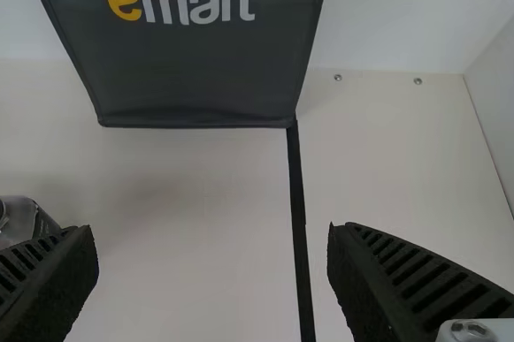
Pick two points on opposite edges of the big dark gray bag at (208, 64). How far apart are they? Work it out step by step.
Actual size ≈ 28.5 cm
Opposite edges: (74, 64), (306, 64)
Size in pixels = 306 - 74 = 232 px
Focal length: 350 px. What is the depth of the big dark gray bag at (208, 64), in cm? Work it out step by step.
Depth = focal length · actual size / size in pixels = 350 · 28.5 / 232 = 43.0 cm
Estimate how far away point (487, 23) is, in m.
0.521
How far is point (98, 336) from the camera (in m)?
0.400
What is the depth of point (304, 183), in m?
0.500
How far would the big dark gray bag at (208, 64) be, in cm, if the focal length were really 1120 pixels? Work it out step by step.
Depth = focal length · actual size / size in pixels = 1120 · 28.5 / 232 = 137.6 cm
